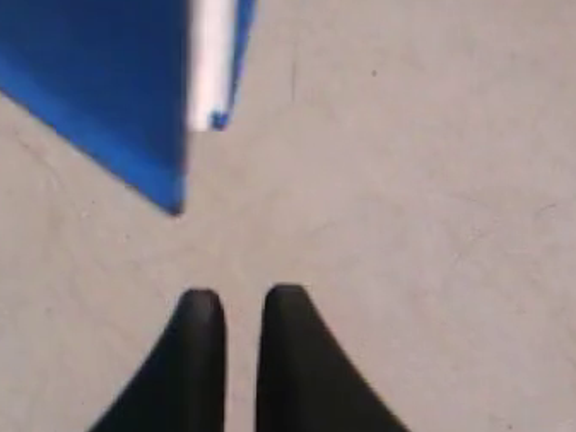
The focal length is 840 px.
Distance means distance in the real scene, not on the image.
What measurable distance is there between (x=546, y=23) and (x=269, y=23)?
0.258ft

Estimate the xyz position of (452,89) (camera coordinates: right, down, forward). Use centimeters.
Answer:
(4.7, -3.6, 24.1)

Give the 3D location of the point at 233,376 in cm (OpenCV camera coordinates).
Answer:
(-0.7, 2.0, 10.6)

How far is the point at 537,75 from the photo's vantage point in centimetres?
23.7

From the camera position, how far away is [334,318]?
250 mm

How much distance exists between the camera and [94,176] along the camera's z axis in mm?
260

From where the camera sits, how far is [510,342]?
24.3 centimetres

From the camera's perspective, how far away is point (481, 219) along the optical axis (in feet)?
0.794

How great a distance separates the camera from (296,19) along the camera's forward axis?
24.7 centimetres

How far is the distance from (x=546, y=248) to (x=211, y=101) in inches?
4.11

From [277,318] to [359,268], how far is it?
0.143m

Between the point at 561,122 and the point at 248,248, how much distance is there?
96mm

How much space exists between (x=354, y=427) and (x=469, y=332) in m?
0.167

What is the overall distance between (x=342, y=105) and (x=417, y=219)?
39mm

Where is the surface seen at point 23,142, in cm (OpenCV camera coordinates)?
(-8.4, -2.3, 26.3)

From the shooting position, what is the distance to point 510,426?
0.244m

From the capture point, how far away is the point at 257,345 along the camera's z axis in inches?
3.91

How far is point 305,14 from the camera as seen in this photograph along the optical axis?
0.246 m
